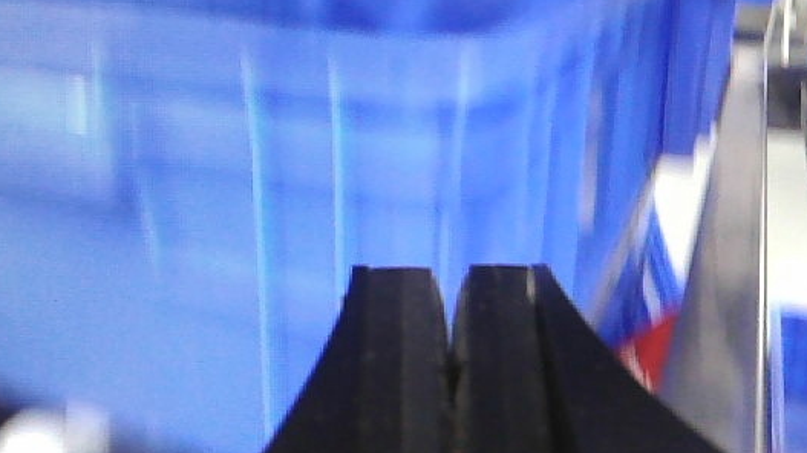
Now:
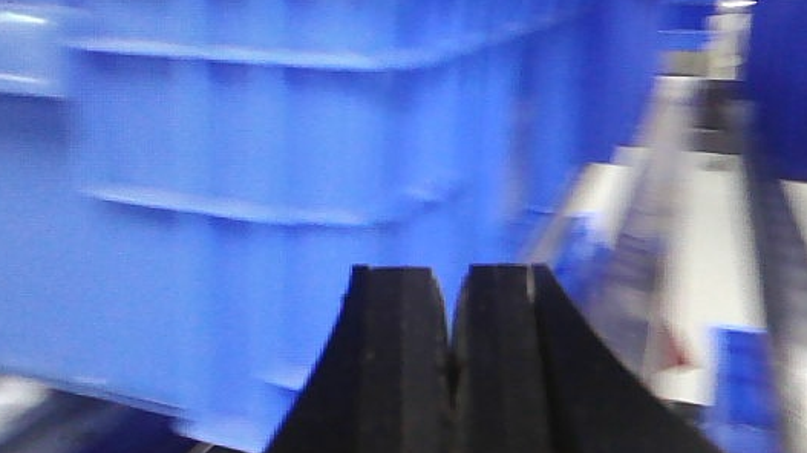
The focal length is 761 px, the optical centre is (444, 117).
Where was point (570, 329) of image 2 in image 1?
on the gripper
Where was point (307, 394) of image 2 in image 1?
on the gripper
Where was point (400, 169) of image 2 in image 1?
hidden
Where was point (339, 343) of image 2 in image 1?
on the gripper
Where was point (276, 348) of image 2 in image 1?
hidden
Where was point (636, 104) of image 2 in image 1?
[709, 97]
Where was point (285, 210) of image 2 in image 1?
hidden
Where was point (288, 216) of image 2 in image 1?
hidden
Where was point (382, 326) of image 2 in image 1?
on the gripper
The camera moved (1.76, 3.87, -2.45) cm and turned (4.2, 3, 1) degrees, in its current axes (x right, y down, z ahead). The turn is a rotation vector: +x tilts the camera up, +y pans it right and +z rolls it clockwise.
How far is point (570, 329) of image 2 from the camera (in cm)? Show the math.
Match in image 1: it moves with the camera, so can't triangulate
Estimated depth: about 9.4 cm
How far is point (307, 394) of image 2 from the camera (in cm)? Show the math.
Match in image 1: it moves with the camera, so can't triangulate
Estimated depth: about 8.5 cm
